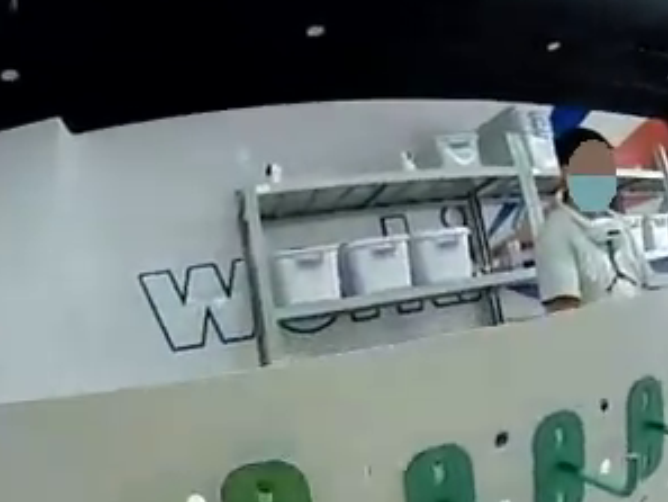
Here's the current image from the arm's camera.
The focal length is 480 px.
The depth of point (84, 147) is 252.3 cm.
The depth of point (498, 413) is 14.8 cm.
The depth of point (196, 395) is 12.9 cm.
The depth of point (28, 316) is 213.5 cm.
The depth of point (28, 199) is 227.9 cm.
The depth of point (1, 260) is 215.6 cm.
